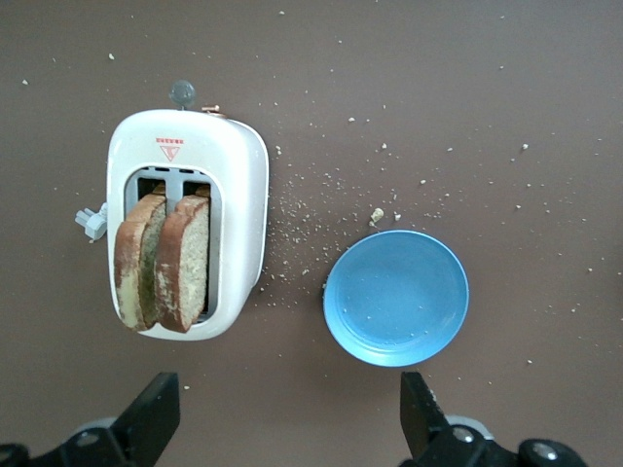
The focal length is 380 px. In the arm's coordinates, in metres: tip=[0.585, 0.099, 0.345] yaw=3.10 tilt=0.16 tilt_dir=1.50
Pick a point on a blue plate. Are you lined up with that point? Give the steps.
Blue plate: pixel (396, 292)
Going straight down, the gripper lands at: (307, 219)
Gap right in the picture ≈ 0.121 m
Gap up in the picture ≈ -0.105 m
Picture right, in the arm's axes = (cos(yaw), sin(yaw)) = (cos(3.10), sin(3.10)) = (-0.999, 0.042)
Picture up, in the arm's axes = (-sin(yaw), cos(yaw)) = (-0.042, -0.999)
Move = gap right × picture right + gap up × picture up = 0.121 × (-0.999, 0.042) + (-0.105) × (-0.042, -0.999) = (-0.116, 0.110) m
New position = tip + move = (0.585, 0.099) + (-0.116, 0.110) = (0.469, 0.209) m
Length of the move = √((-0.116)² + 0.110²) = 0.160 m
Lined up (within 0.02 m)? 0.160 ≥ 0.02, so no
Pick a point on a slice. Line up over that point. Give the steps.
Slice: pixel (180, 269)
Going straight down, the gripper lands at: (307, 219)
Gap right in the picture ≈ -0.091 m
Gap up in the picture ≈ 0.009 m (measured parallel to the ground, though from here the point appears below the landing spot)
Picture right, in the arm's axes = (cos(yaw), sin(yaw)) = (cos(3.10), sin(3.10)) = (-0.999, 0.042)
Picture up, in the arm's axes = (-sin(yaw), cos(yaw)) = (-0.042, -0.999)
Move = gap right × picture right + gap up × picture up = -0.091 × (-0.999, 0.042) + 0.009 × (-0.042, -0.999) = (0.091, -0.013) m
New position = tip + move = (0.585, 0.099) + (0.091, -0.013) = (0.676, 0.086) m
Length of the move = √(0.091² + (-0.013)²) = 0.092 m
Lined up before moving (within 0.02 m)? 0.092 ≥ 0.02, so no
